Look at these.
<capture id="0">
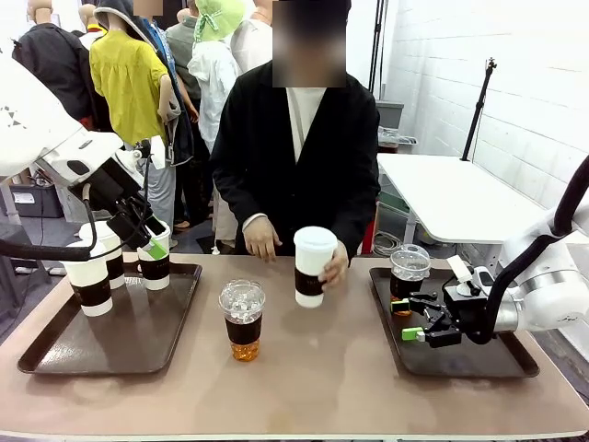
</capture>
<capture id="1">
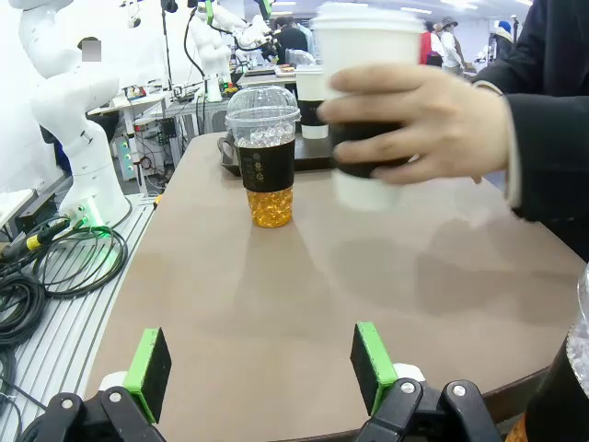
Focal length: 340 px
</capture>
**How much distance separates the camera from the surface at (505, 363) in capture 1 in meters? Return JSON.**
{"value_m": 0.206}

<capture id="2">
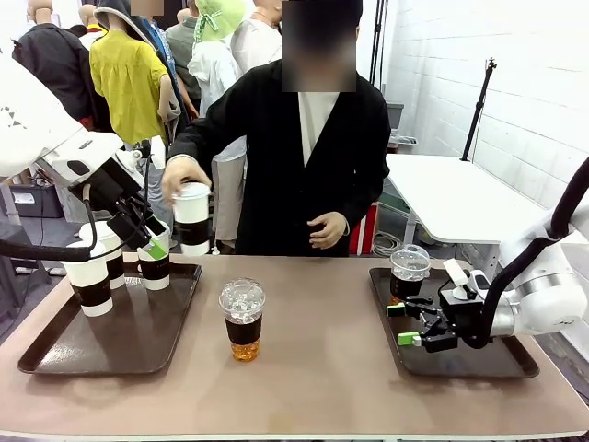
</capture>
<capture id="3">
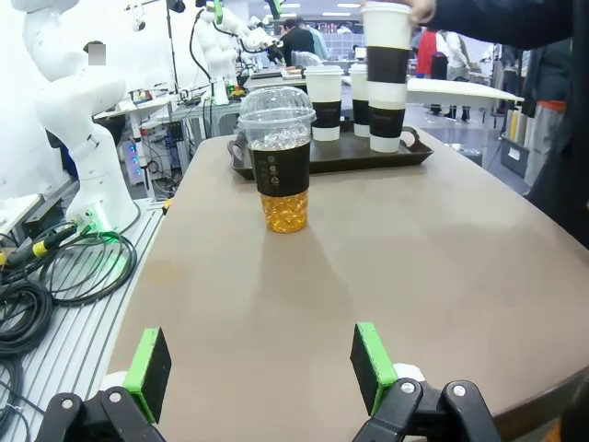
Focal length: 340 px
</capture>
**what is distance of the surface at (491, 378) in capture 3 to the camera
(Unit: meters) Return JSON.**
{"value_m": 0.193}

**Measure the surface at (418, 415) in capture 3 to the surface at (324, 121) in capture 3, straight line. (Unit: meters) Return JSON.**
{"value_m": 0.586}

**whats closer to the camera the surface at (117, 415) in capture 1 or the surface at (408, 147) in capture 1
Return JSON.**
{"value": "surface at (117, 415) in capture 1"}

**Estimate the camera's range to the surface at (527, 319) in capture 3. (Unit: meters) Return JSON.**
{"value_m": 0.230}

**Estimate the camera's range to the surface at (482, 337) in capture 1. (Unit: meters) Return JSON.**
{"value_m": 0.235}

